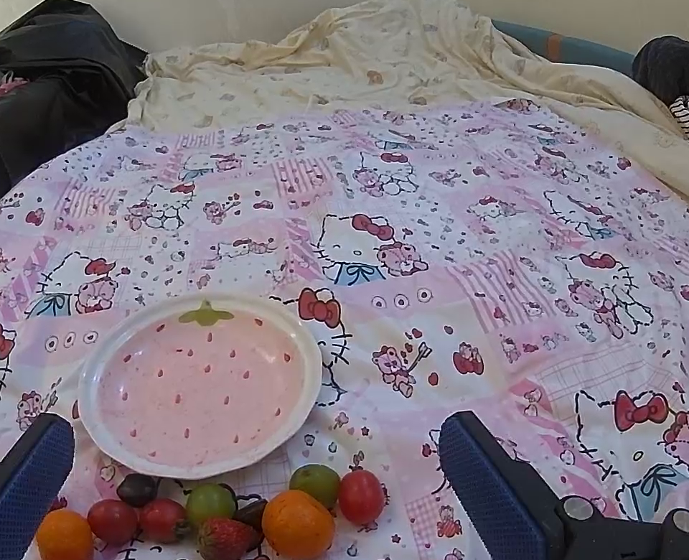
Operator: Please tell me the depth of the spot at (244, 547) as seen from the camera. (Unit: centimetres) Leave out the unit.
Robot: 21.6
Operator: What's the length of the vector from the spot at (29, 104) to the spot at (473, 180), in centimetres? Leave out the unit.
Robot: 86.9
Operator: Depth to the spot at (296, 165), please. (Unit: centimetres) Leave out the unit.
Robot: 66.0
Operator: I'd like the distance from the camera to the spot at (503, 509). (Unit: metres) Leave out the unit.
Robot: 0.080
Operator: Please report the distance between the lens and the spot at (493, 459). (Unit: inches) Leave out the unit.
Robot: 3.6
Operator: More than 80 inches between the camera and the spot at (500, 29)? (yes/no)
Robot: no
